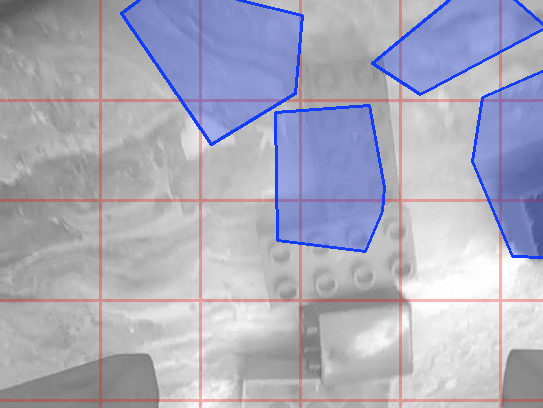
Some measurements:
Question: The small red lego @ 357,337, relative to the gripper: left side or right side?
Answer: right

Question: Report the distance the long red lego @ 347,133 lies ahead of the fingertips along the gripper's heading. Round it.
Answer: 14 cm

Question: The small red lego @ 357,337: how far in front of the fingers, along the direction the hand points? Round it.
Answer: 11 cm

